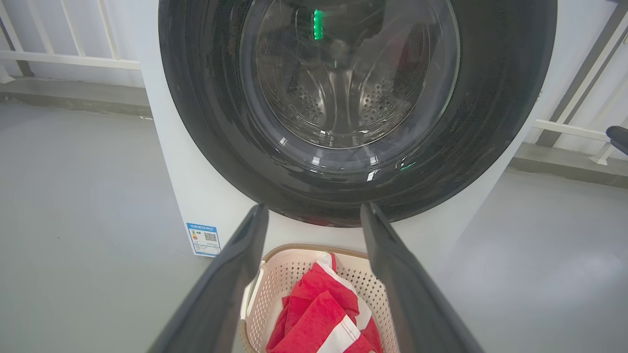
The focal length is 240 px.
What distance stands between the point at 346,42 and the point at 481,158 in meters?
0.263

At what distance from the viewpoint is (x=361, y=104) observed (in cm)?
39.5

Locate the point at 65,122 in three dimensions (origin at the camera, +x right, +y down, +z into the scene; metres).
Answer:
(-1.291, -0.343, 1.158)

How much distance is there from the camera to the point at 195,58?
0.318 meters

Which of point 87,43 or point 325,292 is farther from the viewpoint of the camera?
point 87,43

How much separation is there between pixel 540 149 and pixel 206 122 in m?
1.878

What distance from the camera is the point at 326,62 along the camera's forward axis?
1.190 feet

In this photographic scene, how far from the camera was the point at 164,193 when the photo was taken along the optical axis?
83.0 cm

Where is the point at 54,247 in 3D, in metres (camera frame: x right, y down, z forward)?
(-0.715, 0.161, 0.613)

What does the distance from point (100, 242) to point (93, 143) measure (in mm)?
654

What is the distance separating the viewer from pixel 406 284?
0.214ft

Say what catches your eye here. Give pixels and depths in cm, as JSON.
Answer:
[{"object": "white railing", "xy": [64, 61], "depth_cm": 118.4}, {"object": "steel perforated drum", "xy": [339, 92], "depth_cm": 39.1}]

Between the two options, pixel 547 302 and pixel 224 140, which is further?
pixel 547 302

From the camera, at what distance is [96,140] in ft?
3.446

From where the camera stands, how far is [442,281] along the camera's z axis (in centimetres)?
66.5

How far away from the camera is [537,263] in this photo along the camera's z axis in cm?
76.2

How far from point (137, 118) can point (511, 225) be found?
6.069ft

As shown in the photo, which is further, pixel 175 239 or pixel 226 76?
pixel 175 239
